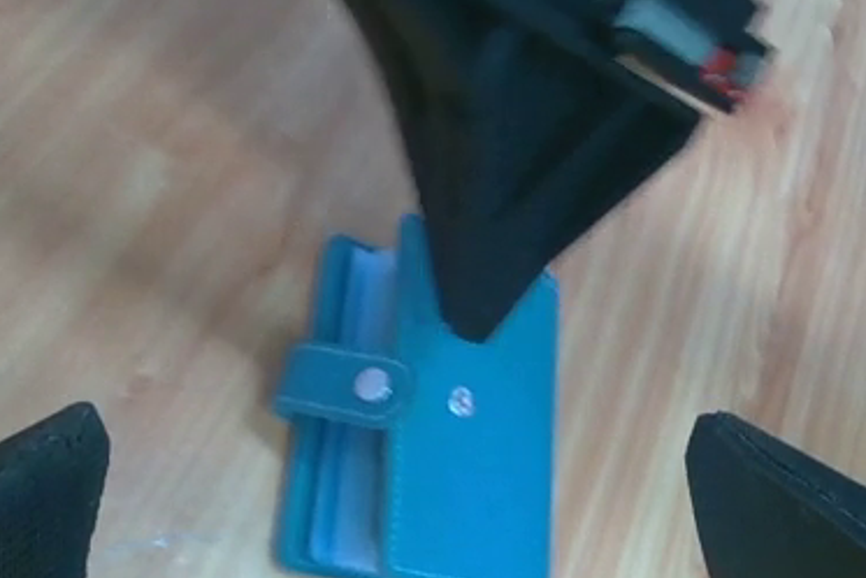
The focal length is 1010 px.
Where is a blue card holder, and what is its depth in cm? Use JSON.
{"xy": [414, 405], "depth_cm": 27.3}
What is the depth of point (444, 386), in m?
0.283
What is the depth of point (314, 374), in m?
0.277
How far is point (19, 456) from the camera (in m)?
0.119
